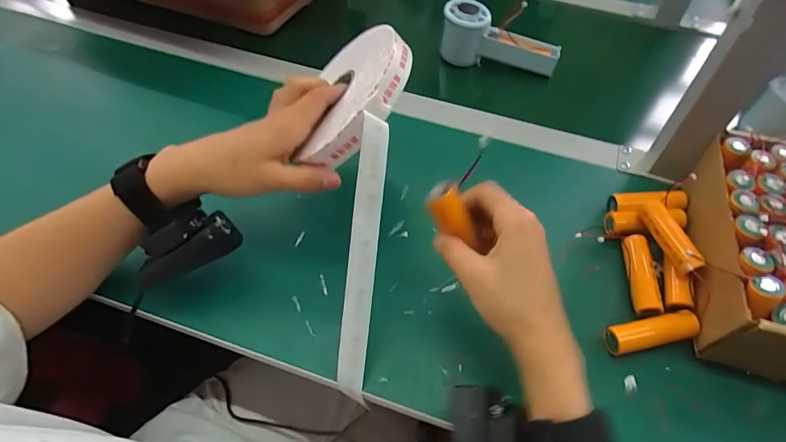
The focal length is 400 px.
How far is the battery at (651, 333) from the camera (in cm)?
31.6
